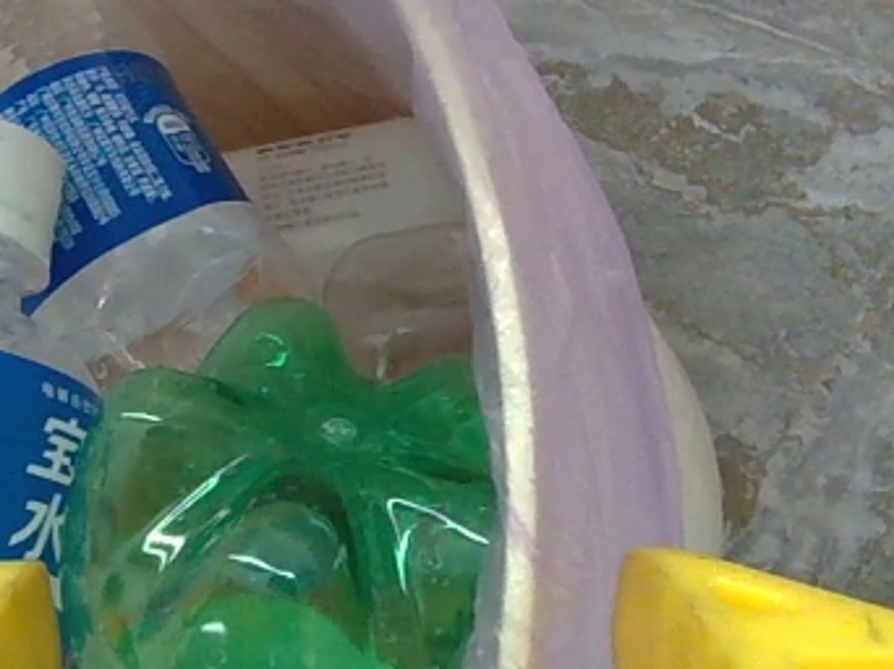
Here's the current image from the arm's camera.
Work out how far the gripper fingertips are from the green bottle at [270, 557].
about 1.7 centimetres
